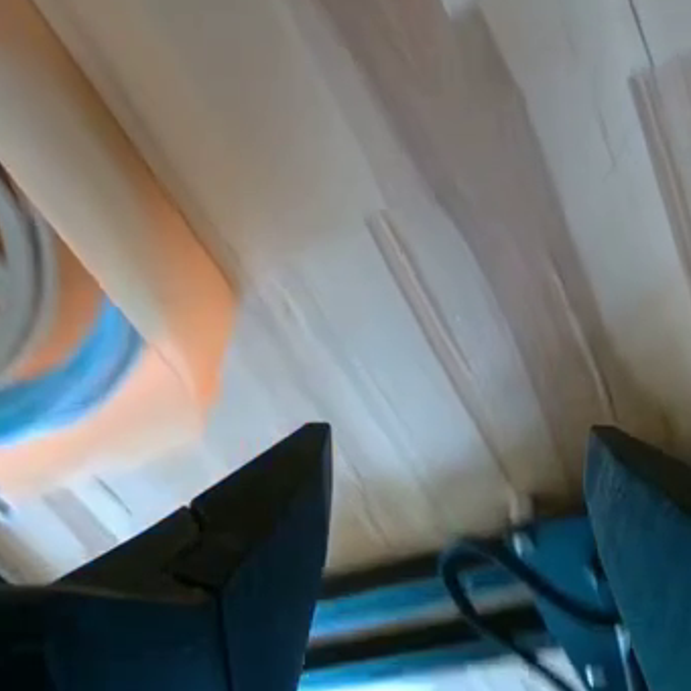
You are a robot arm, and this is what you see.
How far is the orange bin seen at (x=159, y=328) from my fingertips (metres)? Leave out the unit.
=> 0.14
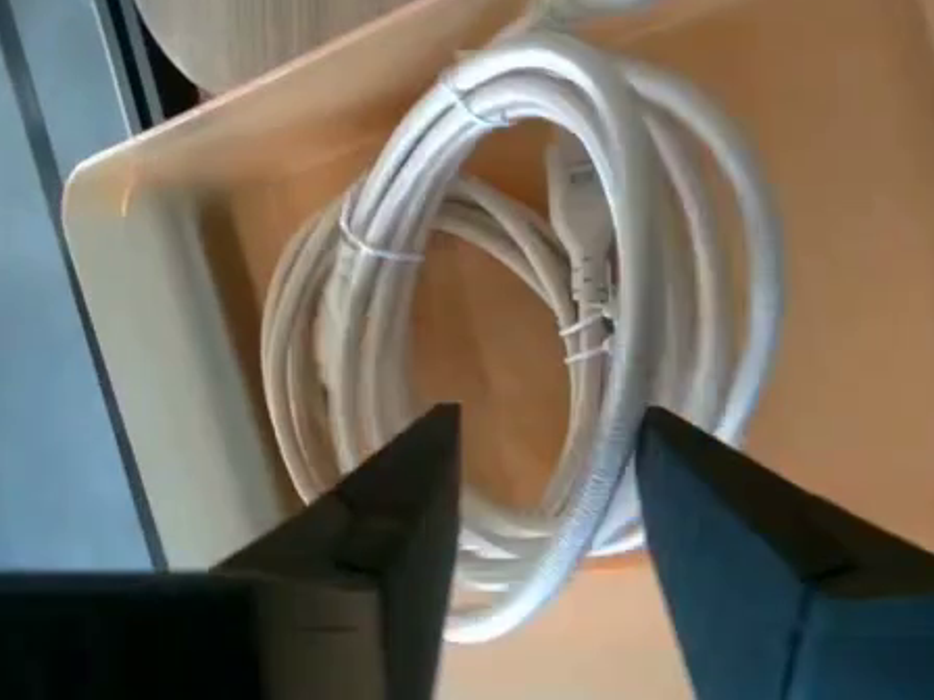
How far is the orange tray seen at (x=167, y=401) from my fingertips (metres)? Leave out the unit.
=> 0.19
